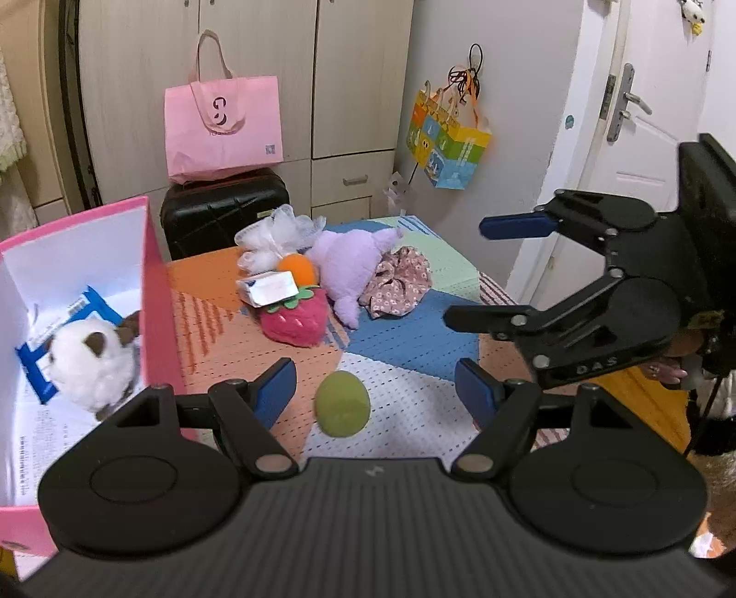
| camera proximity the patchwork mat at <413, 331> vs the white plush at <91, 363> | white plush |
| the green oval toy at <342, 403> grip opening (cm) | 4.4 |
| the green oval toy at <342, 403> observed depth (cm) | 24.1 |
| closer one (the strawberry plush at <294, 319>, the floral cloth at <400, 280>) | strawberry plush |
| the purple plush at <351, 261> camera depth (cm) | 33.3 |
